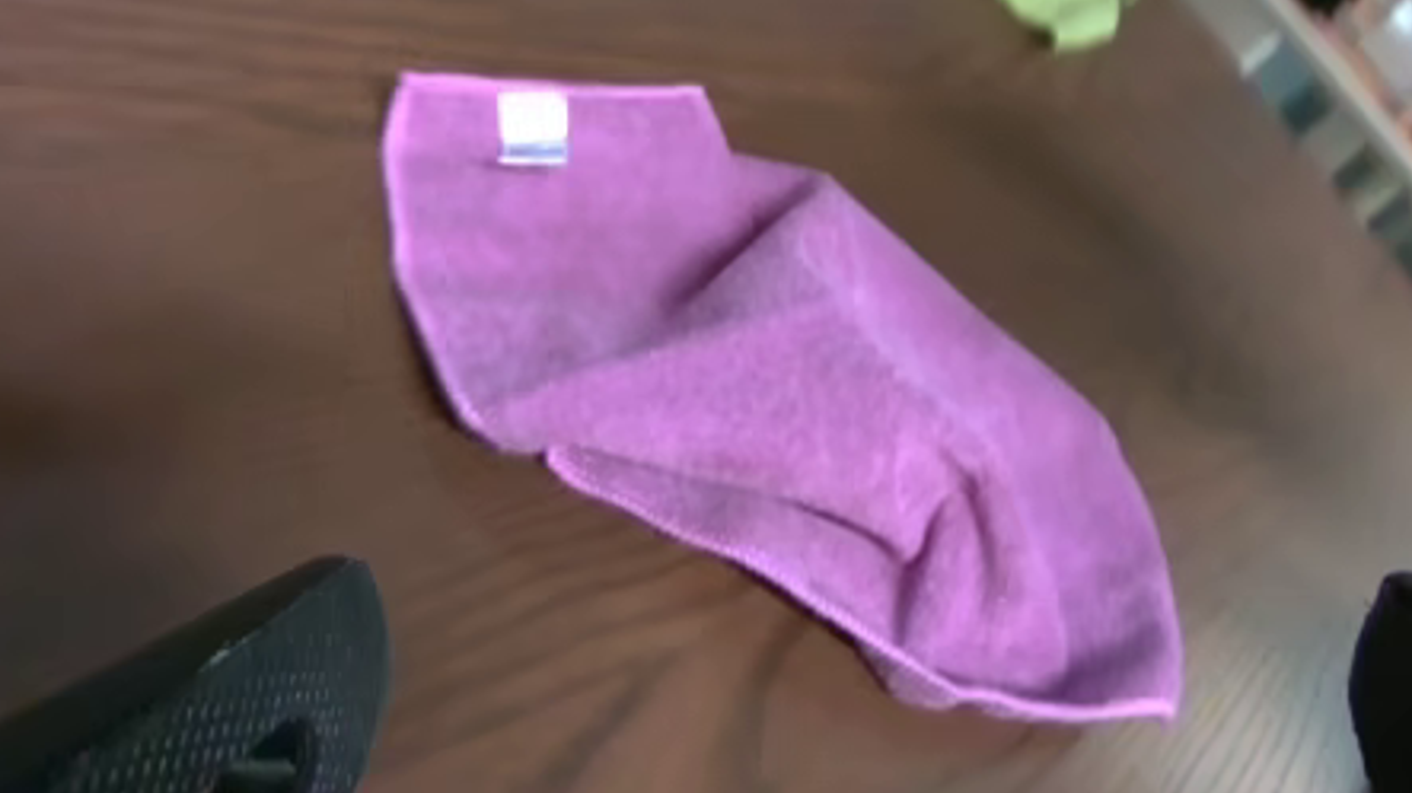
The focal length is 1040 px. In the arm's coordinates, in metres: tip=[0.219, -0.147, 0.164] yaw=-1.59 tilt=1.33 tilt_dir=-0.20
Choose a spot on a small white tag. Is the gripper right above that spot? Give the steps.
Small white tag: pixel (530, 109)
Spot straight below the gripper: below the picture
Error right in the picture ≈ -0.024 m
Error up in the picture ≈ 0.229 m
Picture right, in the arm's axes = (cos(yaw), sin(yaw)) = (cos(-1.59), sin(-1.59)) = (-0.019, -1.000)
Picture up, in the arm's axes = (-sin(yaw), cos(yaw)) = (1.000, -0.019)
Move = error right × picture right + error up × picture up = -0.024 × (-0.019, -1.000) + 0.229 × (1.000, -0.019) = (0.229, 0.020) m
Goal = tip + move = (0.219, -0.147) + (0.229, 0.020) = (0.448, -0.127) m
Length of the move = √(0.229² + 0.020²) = 0.230 m
Lined up (within 0.02 m)? 0.230 ≥ 0.02, so no
